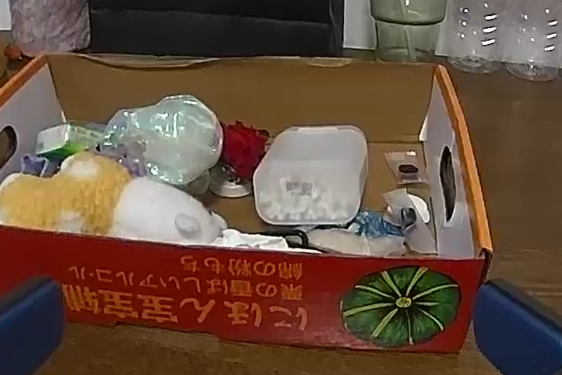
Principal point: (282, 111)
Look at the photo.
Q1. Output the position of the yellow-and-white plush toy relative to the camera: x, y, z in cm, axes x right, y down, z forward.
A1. (-10.1, 3.6, 36.3)

